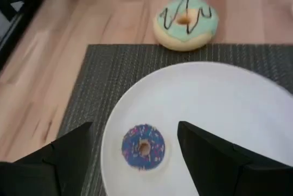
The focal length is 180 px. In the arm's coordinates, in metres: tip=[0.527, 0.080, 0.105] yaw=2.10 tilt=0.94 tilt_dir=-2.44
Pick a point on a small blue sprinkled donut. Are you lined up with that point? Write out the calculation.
Small blue sprinkled donut: pixel (142, 147)
Going straight down, the gripper lands at: (149, 159)
Offset right in the picture ≈ -0.006 m
Offset up in the picture ≈ 0.012 m
Picture right, in the arm's axes = (cos(yaw), sin(yaw)) = (cos(2.10), sin(2.10)) = (-0.505, 0.863)
Picture up, in the arm's axes = (-sin(yaw), cos(yaw)) = (-0.863, -0.505)
Move = offset right * picture right + offset up * picture up = -0.006 * (-0.505, 0.863) + 0.012 * (-0.863, -0.505) = (-0.007, -0.011) m
Target = tip + move = (0.527, 0.080) + (-0.007, -0.011) = (0.520, 0.069) m
Distance to move = sqrt((-0.007)^2 + (-0.011)^2) = 0.013 m
Lined up (within 0.02 m)? 0.013 < 0.02, so yes
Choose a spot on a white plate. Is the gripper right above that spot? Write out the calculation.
White plate: pixel (250, 109)
Going straight down, the gripper lands at: (149, 159)
Offset right in the picture ≈ 0.109 m
Offset up in the picture ≈ 0.048 m
Picture right, in the arm's axes = (cos(yaw), sin(yaw)) = (cos(2.10), sin(2.10)) = (-0.505, 0.863)
Picture up, in the arm's axes = (-sin(yaw), cos(yaw)) = (-0.863, -0.505)
Move = offset right * picture right + offset up * picture up = 0.109 * (-0.505, 0.863) + 0.048 * (-0.863, -0.505) = (-0.096, 0.070) m
Target = tip + move = (0.527, 0.080) + (-0.096, 0.070) = (0.431, 0.150) m
Distance to move = sqrt((-0.096)^2 + 0.070^2) = 0.119 m
Lined up (within 0.02 m)? 0.119 >= 0.02, so no
